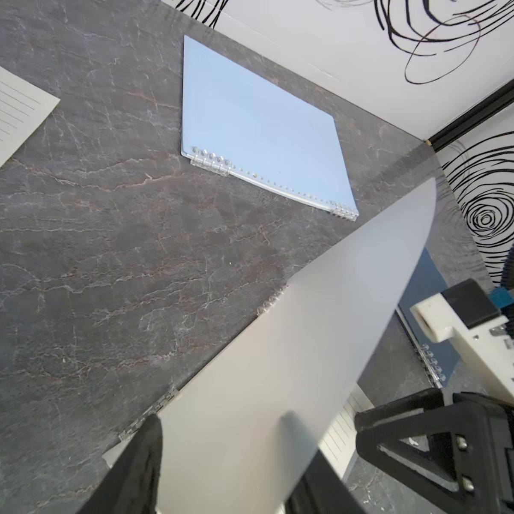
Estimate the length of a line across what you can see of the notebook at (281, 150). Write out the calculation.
Physical size ≈ 26.3 cm
Edge pixels: (183, 96), (351, 189)
Size in pixels = √((351 - 183)² + (189 - 96)²) = 192 px
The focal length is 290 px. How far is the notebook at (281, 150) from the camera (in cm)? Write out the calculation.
Distance = focal length × physical size / size in pixels = 290 × 26.3 / 192 = 39.7 cm
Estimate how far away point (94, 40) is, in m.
0.293
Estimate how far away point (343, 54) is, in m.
0.511
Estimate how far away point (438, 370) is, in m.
0.376
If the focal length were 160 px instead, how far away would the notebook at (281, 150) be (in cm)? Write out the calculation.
Distance = focal length × physical size / size in pixels = 160 × 26.3 / 192 = 21.9 cm
